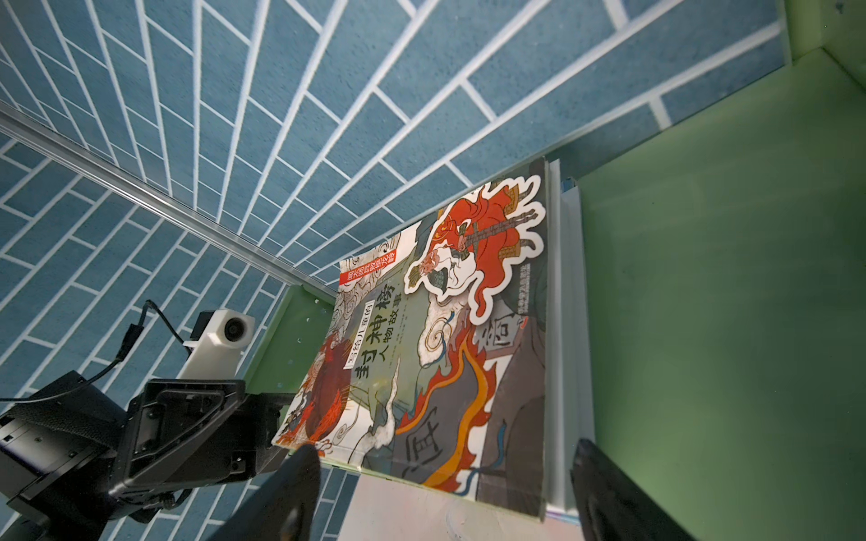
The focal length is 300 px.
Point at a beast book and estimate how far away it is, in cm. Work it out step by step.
Location: (419, 402)
Edge pixels: (406, 481), (483, 185)
Span in pixels = √((483 − 406)² + (481 − 185)²) = 306 px
Real span ≈ 17.6 cm
Distance from the camera = focal length × real span / span in pixels = 300 × 17.6 / 306 = 17.3 cm
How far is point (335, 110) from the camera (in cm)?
27.5
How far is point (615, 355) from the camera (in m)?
0.149
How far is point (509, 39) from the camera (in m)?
0.187
